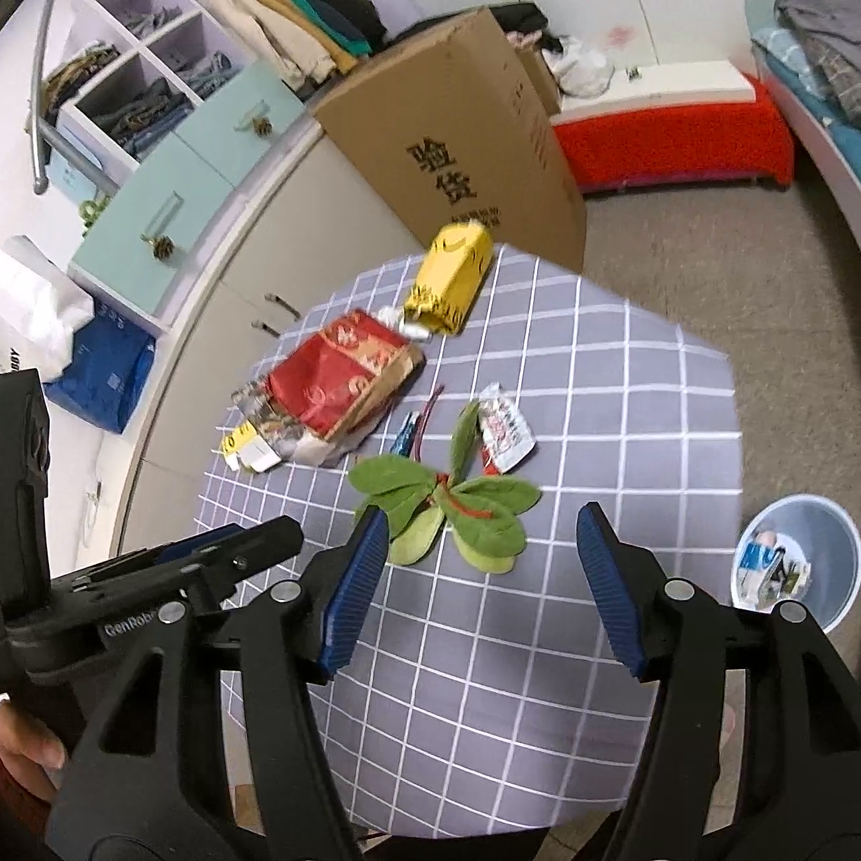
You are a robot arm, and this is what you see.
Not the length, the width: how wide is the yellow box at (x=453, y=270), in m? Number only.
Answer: 0.05
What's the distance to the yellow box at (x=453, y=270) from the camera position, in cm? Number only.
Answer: 31
